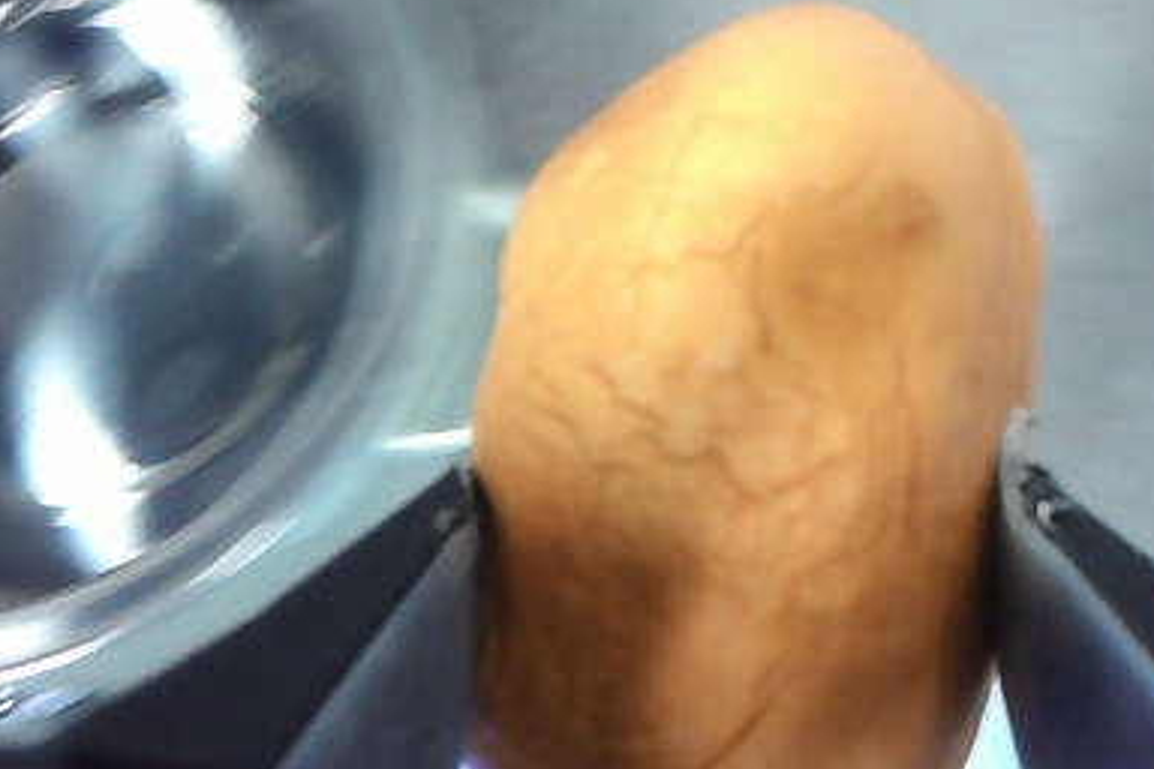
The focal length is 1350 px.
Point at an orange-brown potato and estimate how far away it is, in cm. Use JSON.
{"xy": [761, 358], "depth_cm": 10.8}
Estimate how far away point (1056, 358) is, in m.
0.477
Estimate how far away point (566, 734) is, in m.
0.111
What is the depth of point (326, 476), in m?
0.319
